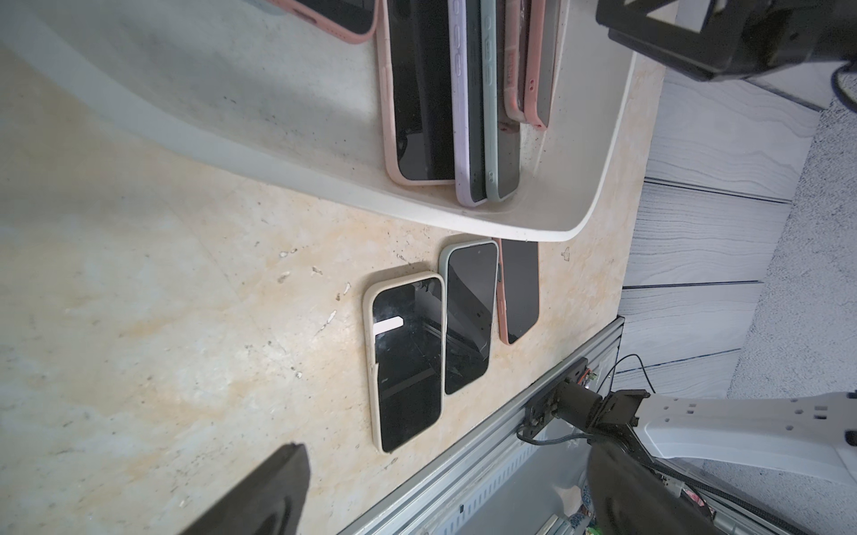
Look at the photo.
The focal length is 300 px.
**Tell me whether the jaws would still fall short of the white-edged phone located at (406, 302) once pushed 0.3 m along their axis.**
no

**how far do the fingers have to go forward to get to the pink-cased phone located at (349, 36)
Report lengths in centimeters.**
14.2

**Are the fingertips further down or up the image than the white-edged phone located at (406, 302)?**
down

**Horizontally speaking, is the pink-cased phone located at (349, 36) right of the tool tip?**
no

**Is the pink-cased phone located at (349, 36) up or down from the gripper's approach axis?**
up

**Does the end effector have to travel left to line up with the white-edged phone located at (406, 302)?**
yes

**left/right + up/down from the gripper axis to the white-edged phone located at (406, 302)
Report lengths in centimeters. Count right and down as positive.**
-2.5, 3.5

